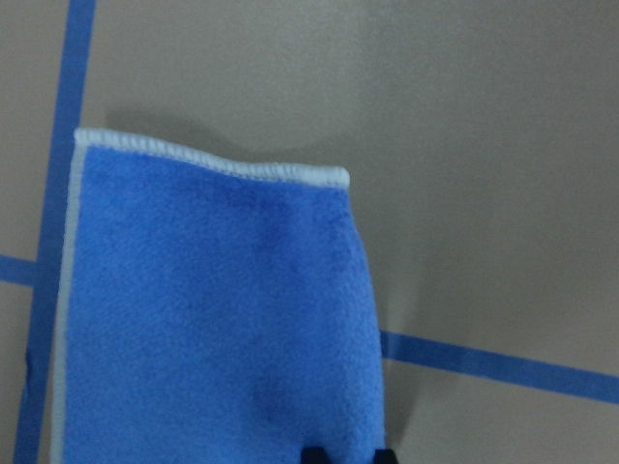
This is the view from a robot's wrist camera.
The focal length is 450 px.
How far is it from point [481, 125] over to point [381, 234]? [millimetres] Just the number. 51
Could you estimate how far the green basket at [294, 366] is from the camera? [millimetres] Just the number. not visible
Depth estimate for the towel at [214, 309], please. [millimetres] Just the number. 153
